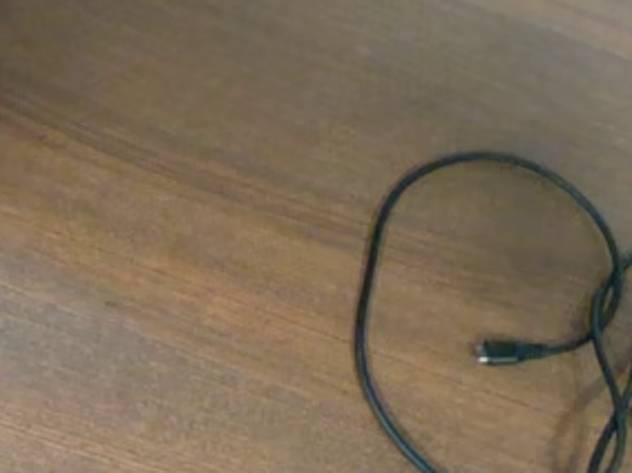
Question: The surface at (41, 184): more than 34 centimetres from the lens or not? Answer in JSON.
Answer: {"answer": true}

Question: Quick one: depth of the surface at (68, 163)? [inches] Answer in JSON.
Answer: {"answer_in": 18.3}

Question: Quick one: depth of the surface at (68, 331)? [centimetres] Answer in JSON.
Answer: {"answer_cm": 41.1}

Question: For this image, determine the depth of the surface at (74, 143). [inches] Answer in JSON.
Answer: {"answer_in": 18.6}

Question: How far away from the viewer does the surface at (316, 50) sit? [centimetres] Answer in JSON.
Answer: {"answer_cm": 55.4}

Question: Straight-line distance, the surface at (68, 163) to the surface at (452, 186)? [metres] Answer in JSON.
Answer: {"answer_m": 0.259}

